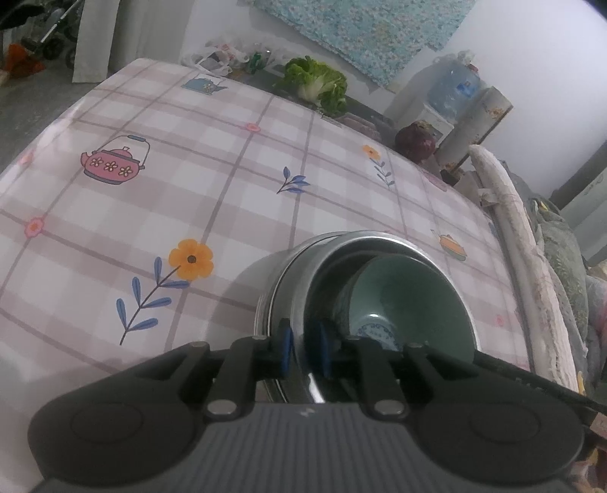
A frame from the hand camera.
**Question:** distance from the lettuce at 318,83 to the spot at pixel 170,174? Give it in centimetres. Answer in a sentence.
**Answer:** The 3D distance between the lettuce at 318,83 and the spot at pixel 170,174 comes to 43.7 cm.

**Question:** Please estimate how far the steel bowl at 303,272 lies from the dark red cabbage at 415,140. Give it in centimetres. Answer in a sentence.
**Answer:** As the crow flies, the steel bowl at 303,272 to the dark red cabbage at 415,140 is 56.3 cm.

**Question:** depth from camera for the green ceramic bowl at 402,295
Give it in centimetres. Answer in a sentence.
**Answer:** The z-distance from the camera to the green ceramic bowl at 402,295 is 21.0 cm.

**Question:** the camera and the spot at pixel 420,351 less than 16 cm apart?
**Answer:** yes

